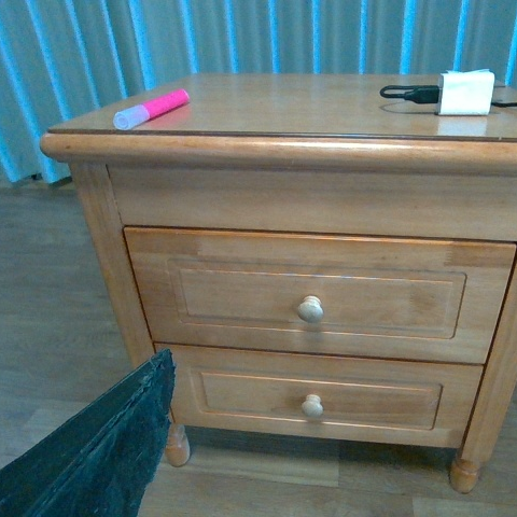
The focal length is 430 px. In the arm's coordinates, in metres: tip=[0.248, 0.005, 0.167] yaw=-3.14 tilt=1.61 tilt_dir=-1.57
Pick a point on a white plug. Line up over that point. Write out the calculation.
White plug: at (467, 94)
Going straight down, the gripper lands: below the image
Error right in the image ≈ 0.139 m
Error up in the image ≈ 0.339 m
Image right, in the arm's axes = (cos(yaw), sin(yaw)) = (cos(-3.14), sin(-3.14)) = (-1.000, -0.002)
Image up, in the arm's axes = (-sin(yaw), cos(yaw)) = (0.002, -1.000)
Move = error right × image right + error up × image up = 0.139 × (-1.000, -0.002) + 0.339 × (0.002, -1.000) = (-0.138, -0.339) m
Target = tip + move = (0.248, 0.005) + (-0.138, -0.339) = (0.110, -0.334) m
Length of the move = √((-0.138)² + (-0.339)²) = 0.366 m
Lined up before the move (within 0.02 m)? 0.366 ≥ 0.02, so no
